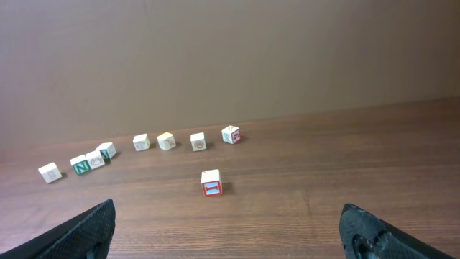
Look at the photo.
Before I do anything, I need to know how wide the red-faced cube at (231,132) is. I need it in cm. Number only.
3.9
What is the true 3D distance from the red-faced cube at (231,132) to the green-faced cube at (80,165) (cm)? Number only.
33.9
